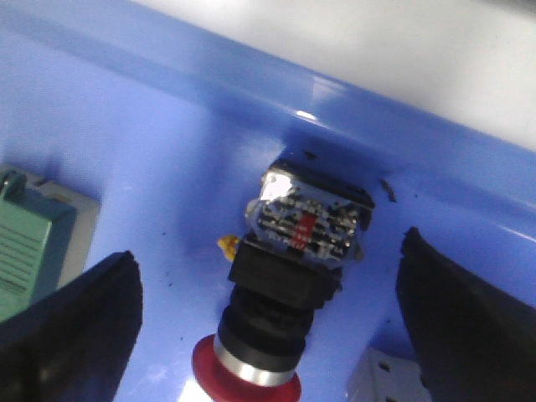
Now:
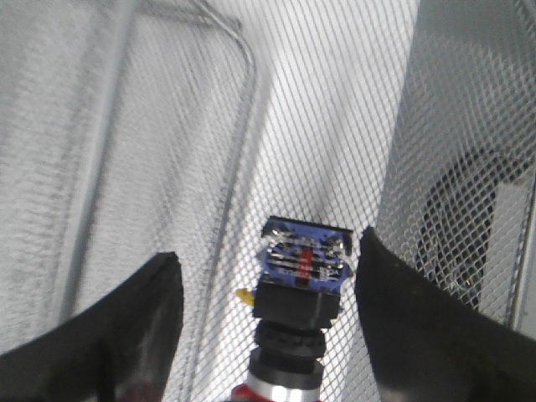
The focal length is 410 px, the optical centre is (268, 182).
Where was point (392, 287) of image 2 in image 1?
on the gripper
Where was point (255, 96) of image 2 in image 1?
out of view
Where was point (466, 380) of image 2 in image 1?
on the gripper
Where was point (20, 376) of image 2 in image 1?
on the gripper
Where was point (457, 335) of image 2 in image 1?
on the gripper
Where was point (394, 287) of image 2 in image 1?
on the gripper
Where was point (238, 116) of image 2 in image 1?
out of view
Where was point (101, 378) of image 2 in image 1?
on the gripper
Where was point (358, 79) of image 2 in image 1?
out of view
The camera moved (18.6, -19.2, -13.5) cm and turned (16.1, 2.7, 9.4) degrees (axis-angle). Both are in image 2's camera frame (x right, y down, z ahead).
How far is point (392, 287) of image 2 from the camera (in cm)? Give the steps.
In image 1: it moves with the camera, so can't triangulate
Depth: about 9.3 cm
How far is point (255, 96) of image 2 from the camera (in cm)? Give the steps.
In image 1: out of view, so can't triangulate
Depth: about 27.8 cm
